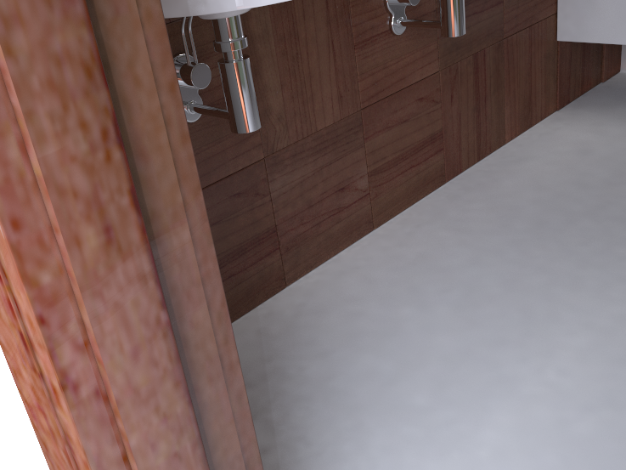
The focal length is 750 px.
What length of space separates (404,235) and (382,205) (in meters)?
0.10

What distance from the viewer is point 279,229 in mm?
1652

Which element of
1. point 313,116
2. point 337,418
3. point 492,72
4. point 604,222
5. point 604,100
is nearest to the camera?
point 337,418

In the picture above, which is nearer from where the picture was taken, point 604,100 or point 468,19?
point 468,19

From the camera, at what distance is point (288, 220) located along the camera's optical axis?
1.67 metres

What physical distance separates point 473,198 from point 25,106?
166 cm

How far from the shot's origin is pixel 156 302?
0.56 meters

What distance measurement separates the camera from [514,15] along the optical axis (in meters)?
2.15

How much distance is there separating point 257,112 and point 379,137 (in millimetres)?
608

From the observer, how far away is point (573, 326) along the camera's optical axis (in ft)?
4.74

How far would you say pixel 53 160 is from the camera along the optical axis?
1.55 ft

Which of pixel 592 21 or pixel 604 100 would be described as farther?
pixel 604 100

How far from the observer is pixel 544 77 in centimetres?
237

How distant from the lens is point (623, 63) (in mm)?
2728

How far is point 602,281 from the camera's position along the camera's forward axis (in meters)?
1.57

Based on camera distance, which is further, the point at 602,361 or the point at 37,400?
the point at 602,361

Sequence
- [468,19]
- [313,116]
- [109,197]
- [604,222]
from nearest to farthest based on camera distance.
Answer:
[109,197], [313,116], [604,222], [468,19]

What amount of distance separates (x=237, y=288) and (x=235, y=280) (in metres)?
0.02

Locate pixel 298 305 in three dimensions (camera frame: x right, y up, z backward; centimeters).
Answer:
(-3, -15, -164)

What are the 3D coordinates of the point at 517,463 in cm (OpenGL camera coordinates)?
(31, -35, -116)

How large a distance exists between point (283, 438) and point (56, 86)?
3.05 feet

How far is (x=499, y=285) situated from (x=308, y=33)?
67 cm

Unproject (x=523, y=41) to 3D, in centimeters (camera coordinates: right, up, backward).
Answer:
(62, 57, -223)
